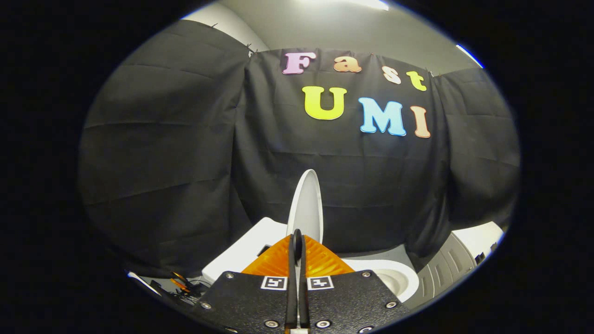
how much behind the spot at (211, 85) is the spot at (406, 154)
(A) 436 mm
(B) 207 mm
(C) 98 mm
B
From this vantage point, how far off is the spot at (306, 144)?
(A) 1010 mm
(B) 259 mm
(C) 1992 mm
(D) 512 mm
A
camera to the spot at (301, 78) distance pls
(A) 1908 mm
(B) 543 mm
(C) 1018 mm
C
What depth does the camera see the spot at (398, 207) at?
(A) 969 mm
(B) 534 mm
A
